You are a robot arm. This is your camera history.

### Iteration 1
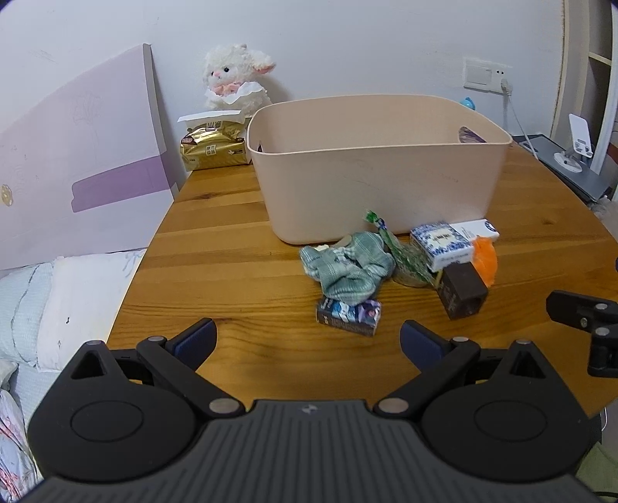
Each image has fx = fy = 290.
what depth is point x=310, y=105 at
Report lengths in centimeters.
37.5
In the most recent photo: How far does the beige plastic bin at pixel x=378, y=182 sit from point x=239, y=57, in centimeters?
43.9
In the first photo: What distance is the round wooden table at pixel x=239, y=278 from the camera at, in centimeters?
29.0

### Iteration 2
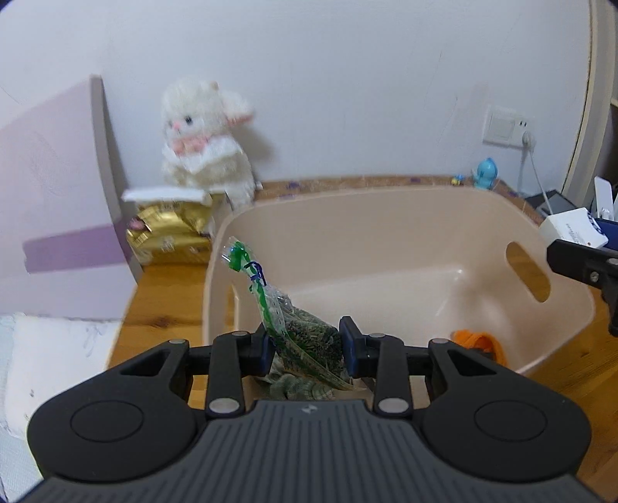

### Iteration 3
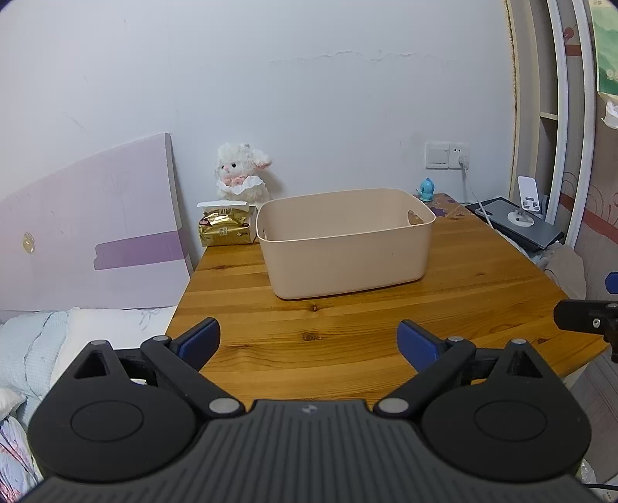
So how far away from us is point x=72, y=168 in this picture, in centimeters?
68.2
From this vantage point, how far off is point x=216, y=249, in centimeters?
66.0
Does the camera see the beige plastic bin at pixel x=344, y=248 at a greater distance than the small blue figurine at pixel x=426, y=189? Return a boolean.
false
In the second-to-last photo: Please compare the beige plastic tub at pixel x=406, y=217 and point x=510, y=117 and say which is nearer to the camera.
beige plastic tub at pixel x=406, y=217
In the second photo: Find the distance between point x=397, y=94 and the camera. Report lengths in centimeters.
46.0
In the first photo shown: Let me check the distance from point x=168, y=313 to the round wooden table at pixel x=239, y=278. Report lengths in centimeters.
8.3
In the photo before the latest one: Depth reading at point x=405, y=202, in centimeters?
27.8
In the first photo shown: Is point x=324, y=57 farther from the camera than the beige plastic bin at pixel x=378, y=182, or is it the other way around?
point x=324, y=57
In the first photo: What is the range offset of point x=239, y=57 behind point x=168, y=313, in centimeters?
20.6
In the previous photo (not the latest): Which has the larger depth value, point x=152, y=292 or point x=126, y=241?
point x=126, y=241
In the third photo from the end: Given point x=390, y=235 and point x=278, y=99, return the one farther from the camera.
point x=278, y=99
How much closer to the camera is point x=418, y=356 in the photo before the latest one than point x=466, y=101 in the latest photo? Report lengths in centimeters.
64.9
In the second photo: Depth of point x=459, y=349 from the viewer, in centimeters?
8.6
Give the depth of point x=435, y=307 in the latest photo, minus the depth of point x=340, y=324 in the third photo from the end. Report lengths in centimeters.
18.8
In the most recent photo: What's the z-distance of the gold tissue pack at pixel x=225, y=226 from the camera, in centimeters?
65.4
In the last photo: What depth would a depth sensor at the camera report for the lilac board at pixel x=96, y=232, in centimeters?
74.8
